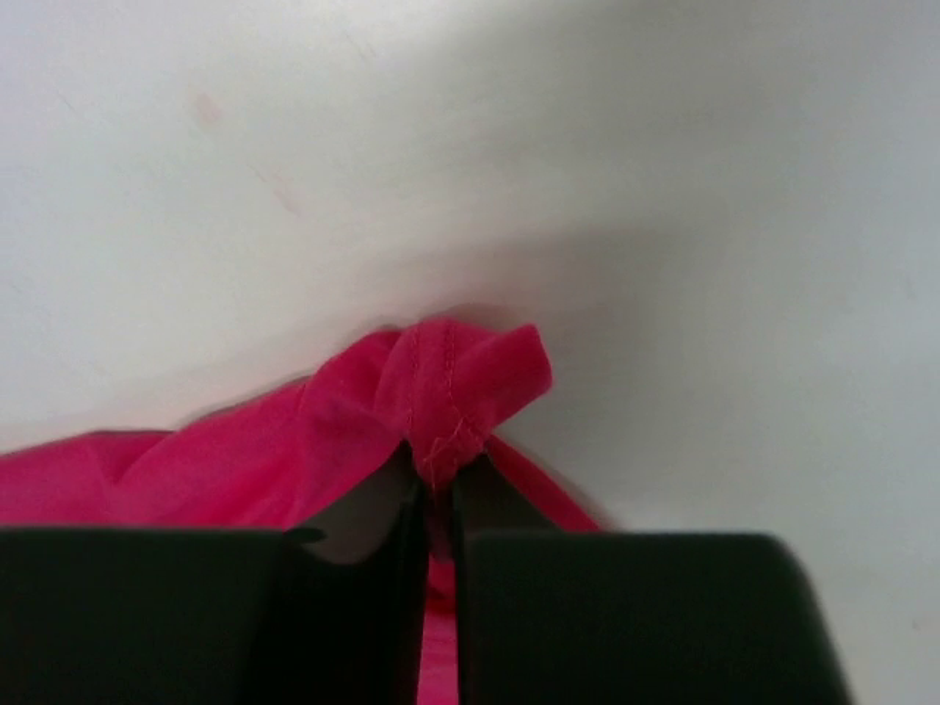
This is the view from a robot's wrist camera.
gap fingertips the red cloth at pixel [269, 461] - 4.7 centimeters
